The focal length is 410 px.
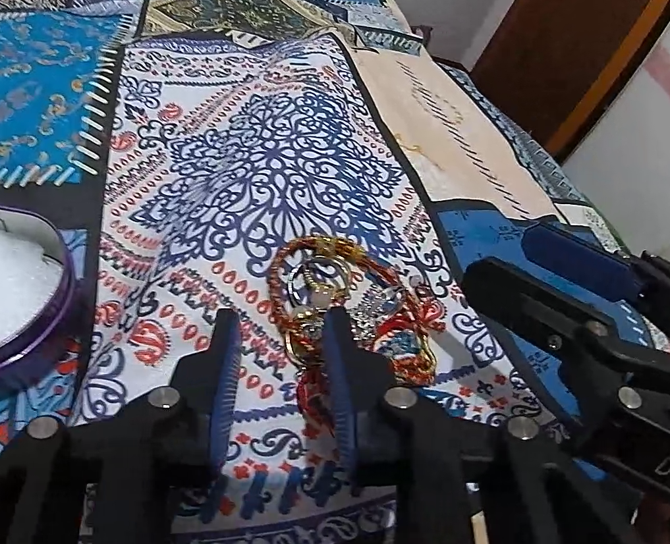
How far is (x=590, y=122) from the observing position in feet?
3.340

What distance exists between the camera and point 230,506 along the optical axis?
0.288ft

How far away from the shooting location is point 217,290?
0.132 metres

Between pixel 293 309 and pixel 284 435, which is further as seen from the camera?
pixel 293 309

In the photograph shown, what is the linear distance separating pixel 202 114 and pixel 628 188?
118.3cm

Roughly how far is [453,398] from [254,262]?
3.33 inches

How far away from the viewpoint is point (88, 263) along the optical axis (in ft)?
0.498

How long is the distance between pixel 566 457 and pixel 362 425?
0.044m

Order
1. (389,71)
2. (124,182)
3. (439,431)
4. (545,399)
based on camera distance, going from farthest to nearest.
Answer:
(389,71), (124,182), (545,399), (439,431)

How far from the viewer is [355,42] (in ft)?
1.261

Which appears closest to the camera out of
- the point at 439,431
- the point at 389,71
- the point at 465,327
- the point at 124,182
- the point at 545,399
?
the point at 439,431

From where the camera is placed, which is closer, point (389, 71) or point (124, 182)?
point (124, 182)

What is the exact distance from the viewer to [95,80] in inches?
7.68

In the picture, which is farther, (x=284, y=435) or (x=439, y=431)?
(x=284, y=435)

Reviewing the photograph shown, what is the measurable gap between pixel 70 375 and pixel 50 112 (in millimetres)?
154

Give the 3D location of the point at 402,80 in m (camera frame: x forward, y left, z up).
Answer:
(0.334, -0.065, 0.170)

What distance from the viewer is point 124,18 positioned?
29.4cm

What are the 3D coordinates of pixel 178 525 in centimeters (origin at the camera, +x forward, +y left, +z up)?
(8.0, 3.5, -6.4)

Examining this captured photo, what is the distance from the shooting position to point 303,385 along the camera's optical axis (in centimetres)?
12.3

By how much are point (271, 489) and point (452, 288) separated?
0.114m

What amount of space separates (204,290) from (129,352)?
0.033m

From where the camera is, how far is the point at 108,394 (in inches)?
3.97

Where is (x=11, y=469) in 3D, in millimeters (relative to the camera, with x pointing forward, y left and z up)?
(50, 56, -39)
